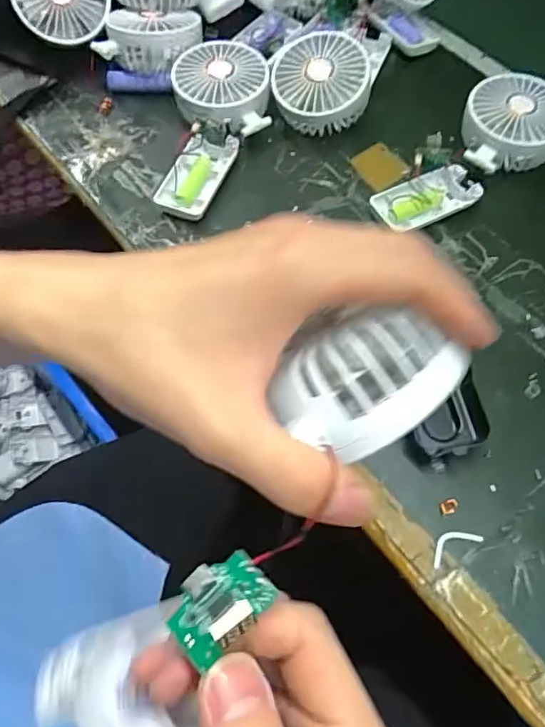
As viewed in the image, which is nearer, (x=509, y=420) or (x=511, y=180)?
(x=509, y=420)

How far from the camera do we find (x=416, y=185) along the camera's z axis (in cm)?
45.0

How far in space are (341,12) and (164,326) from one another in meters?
0.517

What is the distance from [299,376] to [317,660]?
8.8 centimetres

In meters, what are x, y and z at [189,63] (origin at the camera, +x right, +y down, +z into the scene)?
(-0.075, -0.271, 0.489)

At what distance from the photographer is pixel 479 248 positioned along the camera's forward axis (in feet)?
1.443

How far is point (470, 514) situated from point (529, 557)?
44mm

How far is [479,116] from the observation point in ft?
1.503

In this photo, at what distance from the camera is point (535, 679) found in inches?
12.49

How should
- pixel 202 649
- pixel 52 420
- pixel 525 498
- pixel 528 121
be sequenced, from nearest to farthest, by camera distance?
pixel 202 649 → pixel 525 498 → pixel 528 121 → pixel 52 420

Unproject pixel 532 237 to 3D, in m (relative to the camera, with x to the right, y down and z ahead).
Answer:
(0.214, -0.104, 0.443)

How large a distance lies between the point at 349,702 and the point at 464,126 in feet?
1.550

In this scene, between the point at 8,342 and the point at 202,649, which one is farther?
the point at 8,342

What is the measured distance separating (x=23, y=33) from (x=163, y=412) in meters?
0.536

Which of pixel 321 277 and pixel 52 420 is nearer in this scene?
pixel 321 277

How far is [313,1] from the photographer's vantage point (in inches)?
21.42

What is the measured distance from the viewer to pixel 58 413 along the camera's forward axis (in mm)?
893

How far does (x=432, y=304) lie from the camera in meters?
0.182

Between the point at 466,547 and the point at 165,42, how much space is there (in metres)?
0.488

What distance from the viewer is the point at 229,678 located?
15.2 centimetres

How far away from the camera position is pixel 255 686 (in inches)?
6.07

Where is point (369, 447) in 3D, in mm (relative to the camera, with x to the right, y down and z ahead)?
(33, 28, 185)

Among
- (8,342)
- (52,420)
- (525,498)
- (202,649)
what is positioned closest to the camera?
(202,649)
